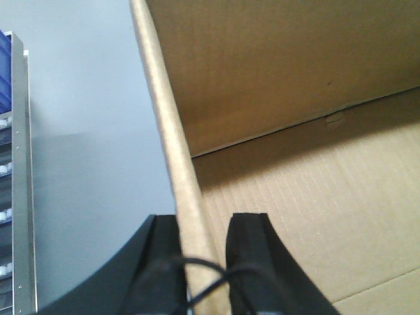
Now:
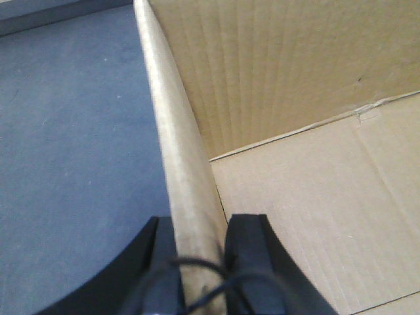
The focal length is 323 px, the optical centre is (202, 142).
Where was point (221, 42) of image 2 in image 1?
[206, 41]
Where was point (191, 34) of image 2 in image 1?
[179, 31]
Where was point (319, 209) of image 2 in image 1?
[286, 207]
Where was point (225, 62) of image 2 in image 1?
[206, 61]
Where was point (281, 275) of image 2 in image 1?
on the gripper
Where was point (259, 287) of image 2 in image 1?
on the gripper
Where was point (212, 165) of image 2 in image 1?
hidden
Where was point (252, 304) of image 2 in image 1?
on the gripper
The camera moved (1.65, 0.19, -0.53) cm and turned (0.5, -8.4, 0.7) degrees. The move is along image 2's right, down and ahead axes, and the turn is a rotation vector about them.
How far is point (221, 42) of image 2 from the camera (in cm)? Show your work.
Same point in image 1: (206, 41)
Lens distortion: small
Corrected for the turn = (206, 41) rotated by (-0.5, 8.4, -0.7) degrees = (252, 43)
Parallax in x = 252 − 221 = 31 px
Pixels from centre = 252 − 202 = 50 px
Depth = (focal length × move right − pixels from centre × move ahead) / parallax = (323 × 1.65 − 50 × (-0.53)) / 31 = (532.95 − (-26.5)) / 31 = 559.45 / 31 = 18.0 cm
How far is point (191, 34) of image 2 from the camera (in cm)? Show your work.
Same point in image 1: (179, 31)
Lens distortion: small
Corrected for the turn = (179, 31) rotated by (-0.5, 8.4, -0.7) degrees = (225, 34)
Parallax in x = 225 − 191 = 34 px
Pixels from centre = 225 − 202 = 23 px
Depth = (focal length × move right − pixels from centre × move ahead) / parallax = (323 × 1.65 − 23 × (-0.53)) / 34 = (532.95 − (-12.19)) / 34 = 545.14 / 34 = 16.0 cm
